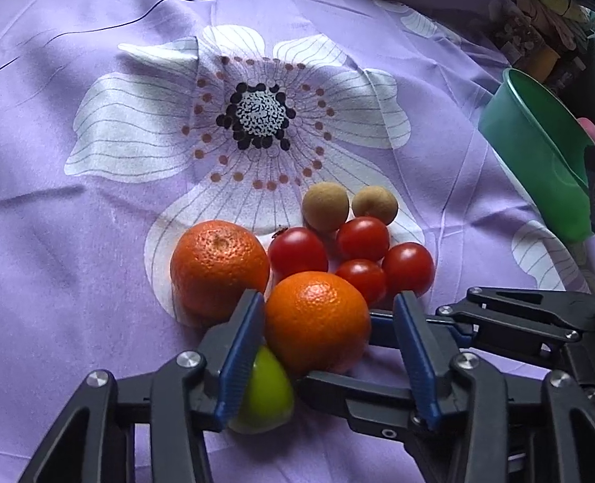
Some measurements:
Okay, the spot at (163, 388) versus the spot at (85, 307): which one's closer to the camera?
The spot at (163, 388)

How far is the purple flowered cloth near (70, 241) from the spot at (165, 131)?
89 mm

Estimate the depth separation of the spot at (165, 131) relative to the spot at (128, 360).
68 mm

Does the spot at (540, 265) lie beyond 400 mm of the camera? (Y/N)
N

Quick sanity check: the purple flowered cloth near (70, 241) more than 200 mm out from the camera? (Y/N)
N

